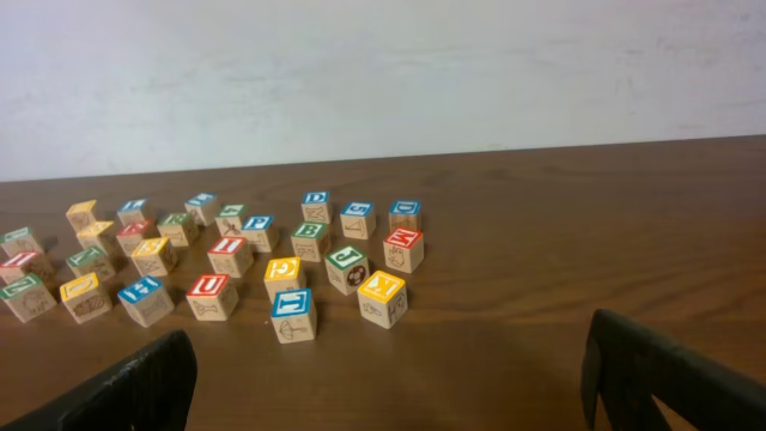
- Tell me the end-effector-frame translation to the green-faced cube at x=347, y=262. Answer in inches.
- 1.2 inches left, then 4.6 inches down, then 9.1 inches forward.
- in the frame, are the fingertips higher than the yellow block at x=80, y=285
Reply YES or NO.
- NO.
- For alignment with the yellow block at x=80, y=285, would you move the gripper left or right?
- Left.
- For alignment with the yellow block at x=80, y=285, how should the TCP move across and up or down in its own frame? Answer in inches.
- 11.2 inches left, then 5.6 inches down.
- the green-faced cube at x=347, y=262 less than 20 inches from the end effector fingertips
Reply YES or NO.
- YES.
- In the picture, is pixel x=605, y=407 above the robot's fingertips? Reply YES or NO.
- NO.
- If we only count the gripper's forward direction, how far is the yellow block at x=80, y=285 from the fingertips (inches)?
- About 9.0 inches.
